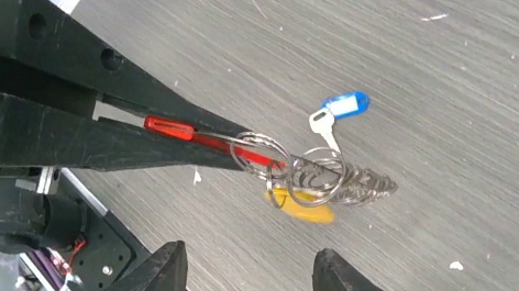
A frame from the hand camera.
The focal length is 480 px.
The blue key, left or right of the fingertips, and how much?
Around 93 mm to the right.
